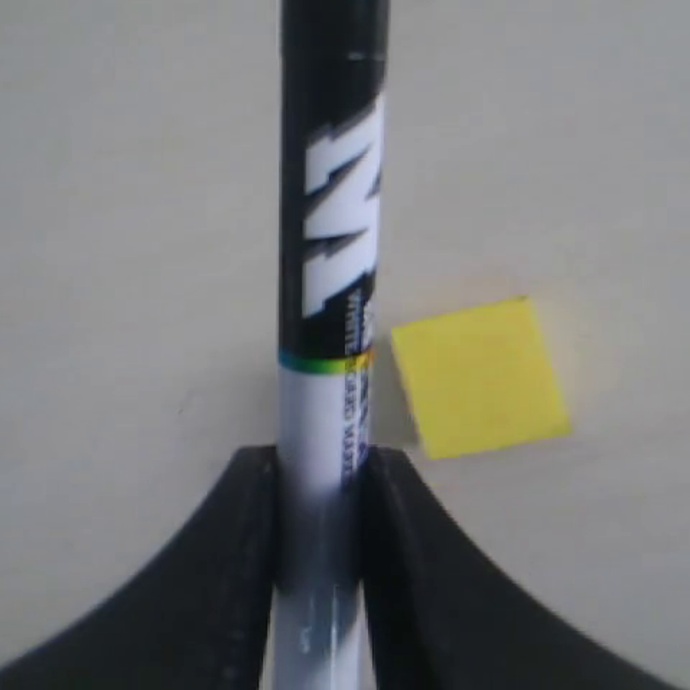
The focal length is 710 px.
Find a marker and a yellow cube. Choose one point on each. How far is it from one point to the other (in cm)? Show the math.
Marker: pixel (329, 288), depth ~ 9.0 cm
Yellow cube: pixel (479, 377), depth ~ 29.5 cm
Offset in the image plane ~ 7.2 cm
Depth offset = 29.5 - 9.0 = 20.5 cm
Distance = sqrt(offset in the image plane**2 + depth offset**2) = sqrt(7.2**2 + 20.5**2) = 21.7 cm
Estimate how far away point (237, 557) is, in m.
0.08
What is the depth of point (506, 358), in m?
0.29
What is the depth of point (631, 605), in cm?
33.3
